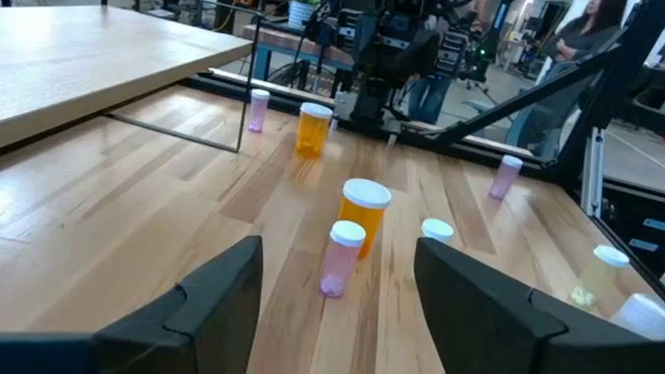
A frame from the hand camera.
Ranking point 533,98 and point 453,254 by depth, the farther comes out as point 533,98.
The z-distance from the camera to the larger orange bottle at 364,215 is 0.348 m.
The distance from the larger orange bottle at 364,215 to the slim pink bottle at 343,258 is 0.050 m.
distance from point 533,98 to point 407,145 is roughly 0.214 m
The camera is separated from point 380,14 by 0.582 m.
